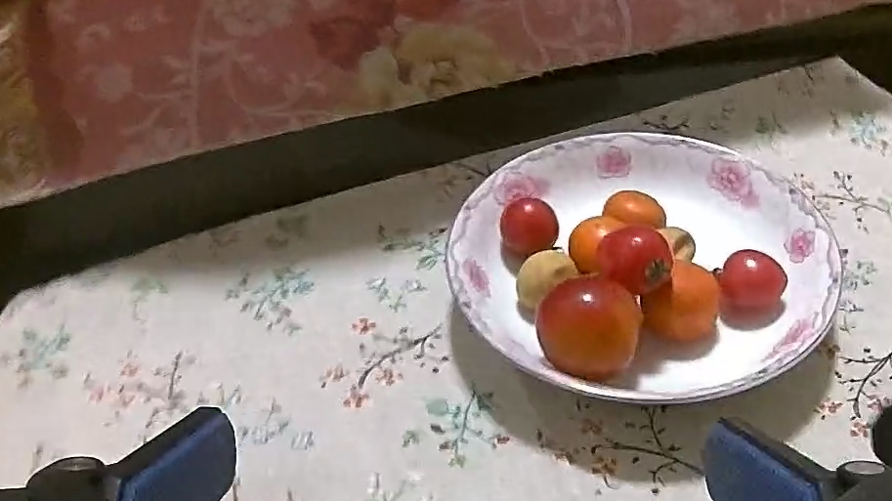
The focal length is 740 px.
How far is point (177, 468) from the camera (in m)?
0.111
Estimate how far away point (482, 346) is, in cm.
33.0
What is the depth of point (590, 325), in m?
0.273
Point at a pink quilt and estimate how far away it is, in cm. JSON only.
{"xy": [273, 18], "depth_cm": 36.0}
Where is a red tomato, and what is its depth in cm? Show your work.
Position in the image: (631, 256)
Opposite edges: (604, 275), (667, 243)
Size in pixels = √((667 − 604)² + (275 − 243)²) = 71 px
Real size ≈ 2.9 cm
Depth = focal length × real size / size in pixels = 740 × 2.9 / 71 = 30.2 cm
